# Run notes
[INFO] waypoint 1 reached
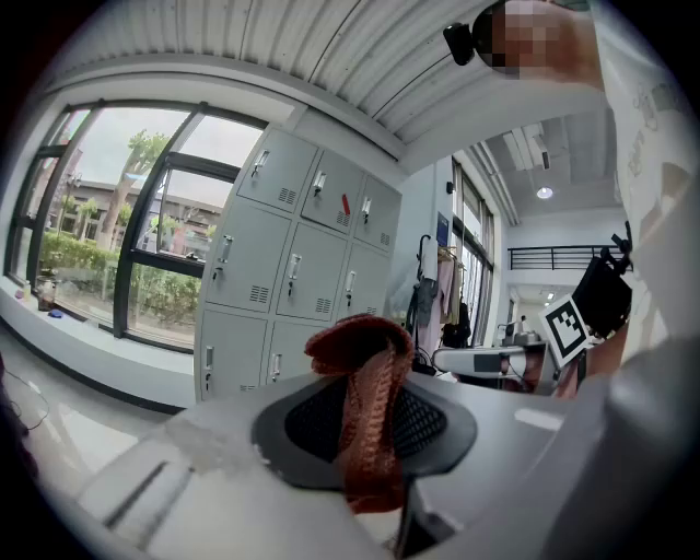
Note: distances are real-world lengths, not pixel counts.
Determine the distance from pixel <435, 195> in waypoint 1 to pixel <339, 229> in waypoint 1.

The vector from pixel <435, 195> in waypoint 1 to pixel <339, 229> in waypoint 1 has a length of 1.55 metres.

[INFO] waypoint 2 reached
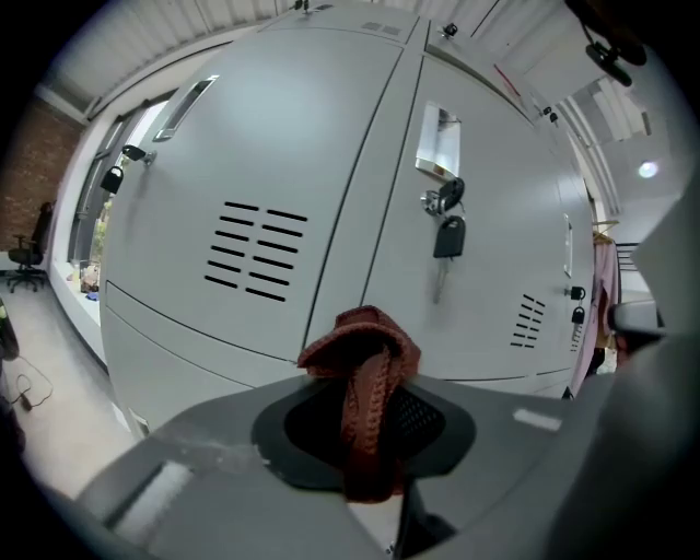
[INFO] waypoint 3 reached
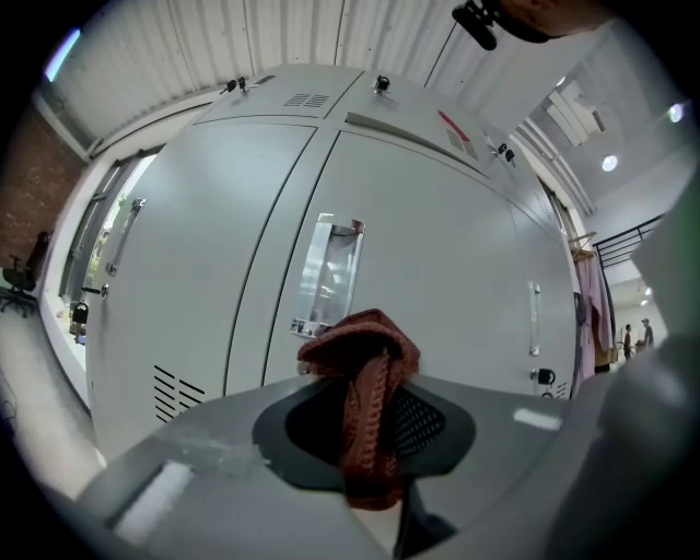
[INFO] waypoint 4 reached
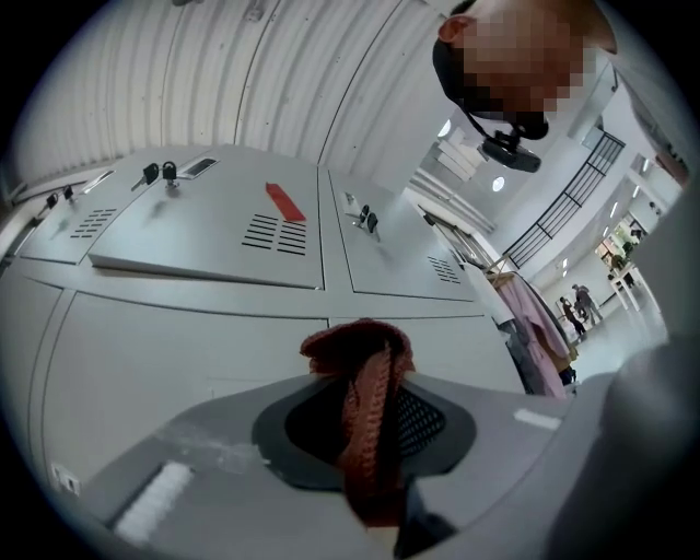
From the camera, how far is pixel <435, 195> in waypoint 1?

Measured from the camera, pixel <435, 195> in waypoint 1 is 1.68 metres away.

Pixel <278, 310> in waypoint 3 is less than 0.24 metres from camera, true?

Yep.

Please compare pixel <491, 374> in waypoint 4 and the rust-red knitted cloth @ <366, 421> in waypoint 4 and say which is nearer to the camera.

Looking at pixel <491, 374> in waypoint 4 and the rust-red knitted cloth @ <366, 421> in waypoint 4, the camera sits closer to the rust-red knitted cloth @ <366, 421> in waypoint 4.

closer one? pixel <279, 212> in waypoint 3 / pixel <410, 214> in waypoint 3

Between pixel <279, 212> in waypoint 3 and pixel <410, 214> in waypoint 3, the one more in the foreground is pixel <279, 212> in waypoint 3.

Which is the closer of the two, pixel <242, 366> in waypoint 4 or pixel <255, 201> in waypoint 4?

Of pixel <242, 366> in waypoint 4 and pixel <255, 201> in waypoint 4, the camera is closer to pixel <242, 366> in waypoint 4.

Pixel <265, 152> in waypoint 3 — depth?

From where the picture was taken, pixel <265, 152> in waypoint 3 is about 0.13 metres away.

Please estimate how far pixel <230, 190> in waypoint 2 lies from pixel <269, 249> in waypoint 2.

Pixel <269, 249> in waypoint 2 lies at a distance from pixel <230, 190> in waypoint 2 of about 0.05 metres.

